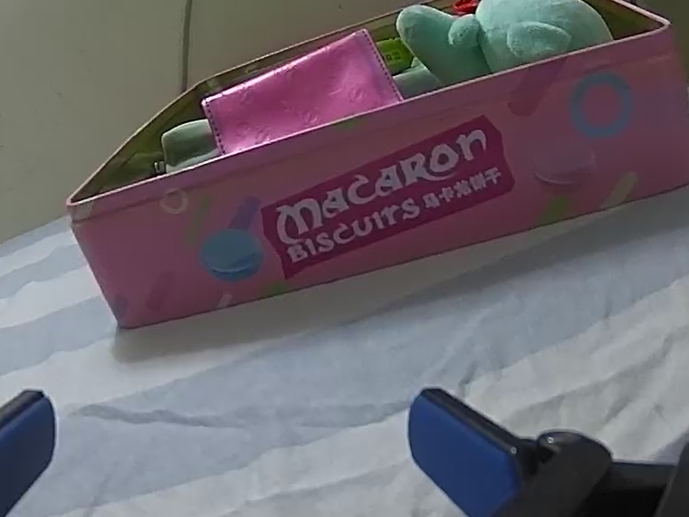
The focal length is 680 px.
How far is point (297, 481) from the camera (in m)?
0.22
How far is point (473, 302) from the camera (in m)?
0.26
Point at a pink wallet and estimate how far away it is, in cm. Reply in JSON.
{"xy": [301, 97], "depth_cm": 35.3}
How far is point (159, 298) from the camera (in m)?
0.33
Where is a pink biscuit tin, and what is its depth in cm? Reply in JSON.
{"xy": [387, 210], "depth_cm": 29.4}
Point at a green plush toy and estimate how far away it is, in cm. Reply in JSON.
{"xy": [505, 20], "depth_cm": 30.0}
